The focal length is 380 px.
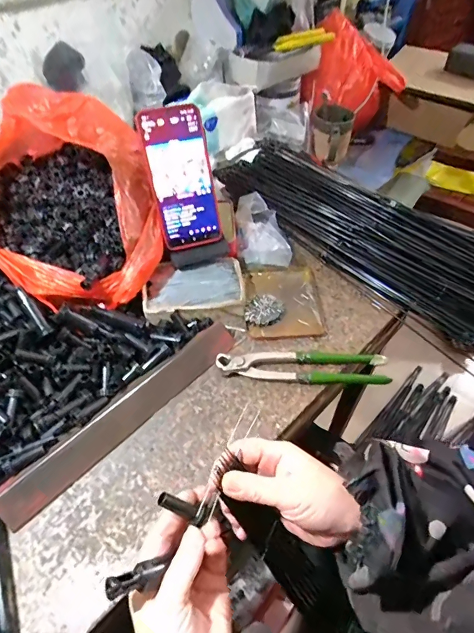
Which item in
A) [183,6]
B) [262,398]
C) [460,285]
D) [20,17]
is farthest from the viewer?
[183,6]

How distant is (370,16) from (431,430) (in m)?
1.217

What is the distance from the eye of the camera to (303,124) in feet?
2.575

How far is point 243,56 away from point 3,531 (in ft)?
2.698

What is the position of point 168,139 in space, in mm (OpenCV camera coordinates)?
(-83, -213, 463)

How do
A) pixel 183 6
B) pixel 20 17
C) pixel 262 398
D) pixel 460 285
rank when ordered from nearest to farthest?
pixel 262 398 → pixel 460 285 → pixel 20 17 → pixel 183 6

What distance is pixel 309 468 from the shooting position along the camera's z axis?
305mm

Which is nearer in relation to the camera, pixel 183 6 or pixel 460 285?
pixel 460 285

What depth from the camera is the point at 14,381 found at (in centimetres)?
40.4

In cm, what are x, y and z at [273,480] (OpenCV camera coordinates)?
(2.9, 12.8, 29.9)

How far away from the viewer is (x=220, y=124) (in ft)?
2.283

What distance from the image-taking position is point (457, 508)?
0.290 meters

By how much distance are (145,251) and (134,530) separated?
11.88 inches

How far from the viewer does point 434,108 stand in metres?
0.859

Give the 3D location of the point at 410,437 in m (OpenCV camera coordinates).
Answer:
(0.546, 0.380, 1.207)

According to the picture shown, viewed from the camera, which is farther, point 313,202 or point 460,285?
point 313,202

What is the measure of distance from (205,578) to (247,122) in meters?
0.725

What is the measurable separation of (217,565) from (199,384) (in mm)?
192

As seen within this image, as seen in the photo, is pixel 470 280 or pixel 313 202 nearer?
pixel 470 280

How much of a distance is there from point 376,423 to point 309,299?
85.3 centimetres

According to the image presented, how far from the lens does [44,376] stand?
420 millimetres

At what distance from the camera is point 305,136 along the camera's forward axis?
78.8 cm

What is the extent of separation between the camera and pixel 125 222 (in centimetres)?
45.6
